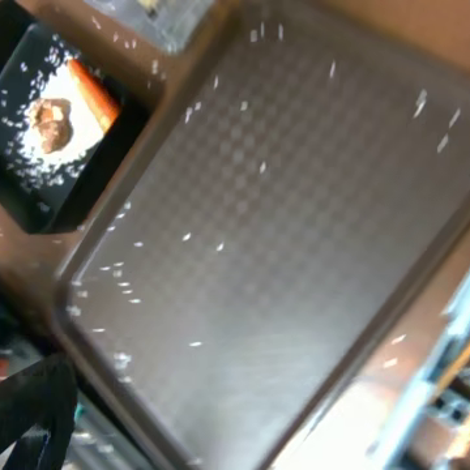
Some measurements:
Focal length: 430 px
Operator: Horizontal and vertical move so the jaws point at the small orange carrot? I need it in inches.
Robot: left by 8.2, up by 0.4
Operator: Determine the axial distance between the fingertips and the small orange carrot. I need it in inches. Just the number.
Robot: 15.1
